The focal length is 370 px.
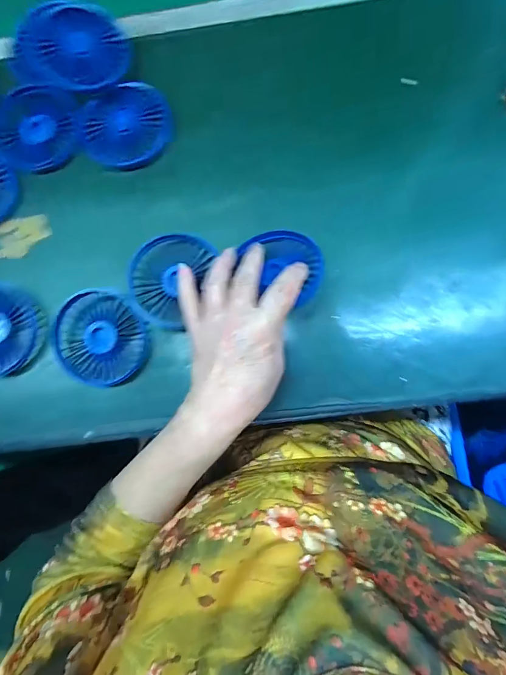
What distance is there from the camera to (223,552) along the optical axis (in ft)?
0.746

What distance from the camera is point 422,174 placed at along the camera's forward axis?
354mm

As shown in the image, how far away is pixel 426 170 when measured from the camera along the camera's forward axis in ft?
1.156

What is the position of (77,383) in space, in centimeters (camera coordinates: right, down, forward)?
(-16.7, 4.4, 35.2)

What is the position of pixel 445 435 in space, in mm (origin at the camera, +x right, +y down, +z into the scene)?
(270, 138, 519)

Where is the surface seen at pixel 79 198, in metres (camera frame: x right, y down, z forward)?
(-0.176, -0.141, 0.375)

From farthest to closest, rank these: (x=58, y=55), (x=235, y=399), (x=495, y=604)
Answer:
(x=58, y=55), (x=235, y=399), (x=495, y=604)

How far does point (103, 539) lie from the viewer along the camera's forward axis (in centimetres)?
29.0

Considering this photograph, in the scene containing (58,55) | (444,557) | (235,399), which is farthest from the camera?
(58,55)

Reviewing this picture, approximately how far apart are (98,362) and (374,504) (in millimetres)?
264

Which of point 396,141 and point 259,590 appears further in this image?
point 396,141

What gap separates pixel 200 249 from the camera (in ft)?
1.154

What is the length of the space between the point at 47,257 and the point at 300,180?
27.0 cm

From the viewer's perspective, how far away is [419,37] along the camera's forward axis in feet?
1.167

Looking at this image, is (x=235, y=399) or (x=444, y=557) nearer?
(x=444, y=557)

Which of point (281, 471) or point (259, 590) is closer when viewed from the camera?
point (259, 590)

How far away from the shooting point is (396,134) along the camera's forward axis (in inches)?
14.05

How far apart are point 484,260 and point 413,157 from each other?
4.68 inches

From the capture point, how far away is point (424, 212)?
0.354m

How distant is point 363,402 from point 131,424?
0.217 metres

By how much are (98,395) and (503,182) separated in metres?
0.421

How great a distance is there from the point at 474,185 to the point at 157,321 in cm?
31.6

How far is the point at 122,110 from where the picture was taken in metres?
0.362
